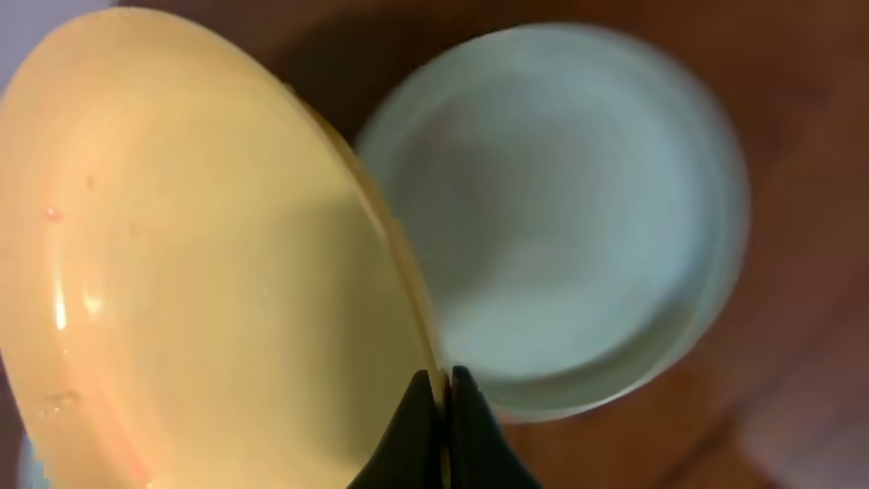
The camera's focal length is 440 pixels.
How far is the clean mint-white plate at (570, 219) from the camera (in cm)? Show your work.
Real size ≈ 18.0 cm
Edges: (498, 31), (647, 381)
Apparent size = sqrt((647 - 498)^2 + (381 - 31)^2) = 380 px
Depth = focal length * real size / apparent size = 440 * 18.0 / 380 = 20.8 cm
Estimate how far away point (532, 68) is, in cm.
21.9
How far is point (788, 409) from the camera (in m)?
0.17
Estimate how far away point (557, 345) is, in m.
0.20
